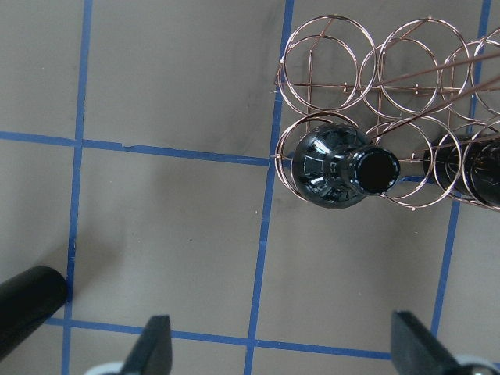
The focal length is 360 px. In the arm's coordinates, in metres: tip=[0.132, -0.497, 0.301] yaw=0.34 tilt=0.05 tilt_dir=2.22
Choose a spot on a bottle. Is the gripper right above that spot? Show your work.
Bottle: pixel (337, 168)
Spot straight below the gripper: (265, 221)
Gap right in the picture ≈ 0.047 m
Gap up in the picture ≈ 0.067 m
Picture right, in the arm's axes = (cos(yaw), sin(yaw)) = (cos(0.34), sin(0.34)) = (0.943, 0.333)
Picture up, in the arm's axes = (-sin(yaw), cos(yaw)) = (-0.333, 0.943)
Move = gap right * picture right + gap up * picture up = 0.047 * (0.943, 0.333) + 0.067 * (-0.333, 0.943) = (0.022, 0.079) m
Goal = tip + move = (0.132, -0.497) + (0.022, 0.079) = (0.154, -0.418) m
Length of the move = sqrt(0.022^2 + 0.079^2) = 0.082 m
Lined up (within 0.02 m)? 0.082 >= 0.02, so no
